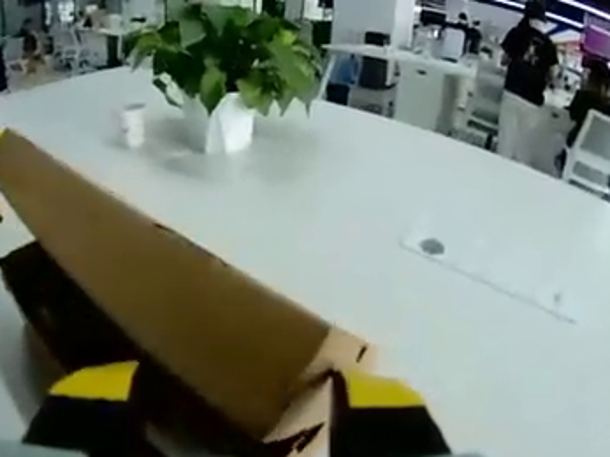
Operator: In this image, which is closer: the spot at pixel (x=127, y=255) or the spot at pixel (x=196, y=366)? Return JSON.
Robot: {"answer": "spot at pixel (x=196, y=366)"}
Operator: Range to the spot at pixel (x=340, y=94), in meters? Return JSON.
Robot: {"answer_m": 3.92}
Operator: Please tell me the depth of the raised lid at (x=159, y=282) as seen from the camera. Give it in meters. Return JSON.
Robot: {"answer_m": 0.12}
